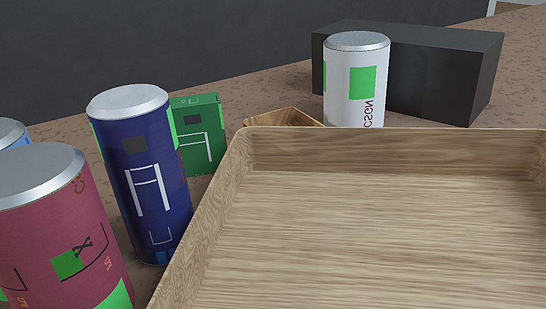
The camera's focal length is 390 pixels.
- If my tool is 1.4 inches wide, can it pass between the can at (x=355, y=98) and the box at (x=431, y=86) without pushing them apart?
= no
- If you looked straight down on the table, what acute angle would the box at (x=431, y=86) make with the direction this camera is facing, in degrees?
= 48
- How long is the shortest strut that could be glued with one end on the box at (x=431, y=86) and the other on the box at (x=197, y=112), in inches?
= 8.2
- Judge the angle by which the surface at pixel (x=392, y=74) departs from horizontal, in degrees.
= 90
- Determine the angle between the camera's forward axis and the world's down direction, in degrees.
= 60
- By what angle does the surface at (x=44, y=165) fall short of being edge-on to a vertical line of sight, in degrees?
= 90
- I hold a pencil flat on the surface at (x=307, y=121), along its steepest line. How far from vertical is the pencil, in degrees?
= 1
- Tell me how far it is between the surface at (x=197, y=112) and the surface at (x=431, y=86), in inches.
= 11.1
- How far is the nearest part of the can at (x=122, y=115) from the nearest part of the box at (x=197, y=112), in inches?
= 2.9
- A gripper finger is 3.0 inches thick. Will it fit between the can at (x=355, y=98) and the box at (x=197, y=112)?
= yes
